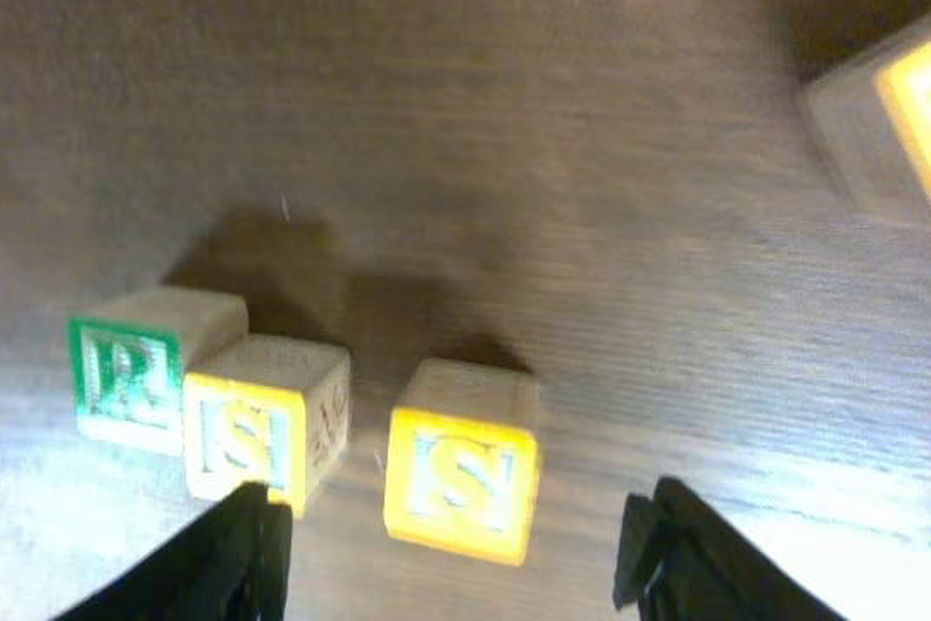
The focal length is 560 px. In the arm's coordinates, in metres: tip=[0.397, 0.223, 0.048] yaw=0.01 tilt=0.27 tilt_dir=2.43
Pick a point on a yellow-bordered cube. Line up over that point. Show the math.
Yellow-bordered cube: at (461, 449)
Where the gripper would land: (448, 442)
Gap right in the image ≈ 0.003 m
Gap up in the image ≈ -0.001 m
Image right, in the arm's axes = (cos(yaw), sin(yaw)) = (cos(0.01), sin(0.01)) = (1.000, 0.010)
Image up, in the arm's axes = (-sin(yaw), cos(yaw)) = (-0.010, 1.000)
Move = gap right × image right + gap up × image up = 0.003 × (1.000, 0.010) + (-0.001) × (-0.010, 1.000) = (0.003, -0.001) m
Target = tip + move = (0.397, 0.223) + (0.003, -0.001) = (0.400, 0.222) m
Length of the move = √(0.003² + (-0.001)²) = 0.003 m
Already lined up (within 0.02 m)? 0.003 < 0.02, so yes
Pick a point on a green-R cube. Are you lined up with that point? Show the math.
Green-R cube: at (166, 326)
Where the gripper would land: (448, 442)
Gap right in the image ≈ -0.067 m
Gap up in the image ≈ 0.021 m
Image right, in the arm's axes = (cos(yaw), sin(yaw)) = (cos(0.01), sin(0.01)) = (1.000, 0.010)
Image up, in the arm's axes = (-sin(yaw), cos(yaw)) = (-0.010, 1.000)
Move = gap right × image right + gap up × image up = -0.067 × (1.000, 0.010) + 0.021 × (-0.010, 1.000) = (-0.067, 0.020) m
Target = tip + move = (0.397, 0.223) + (-0.067, 0.020) = (0.330, 0.243) m
Length of the move = √((-0.067)² + 0.020²) = 0.070 m
Lined up (within 0.02 m)? 0.070 ≥ 0.02, so no
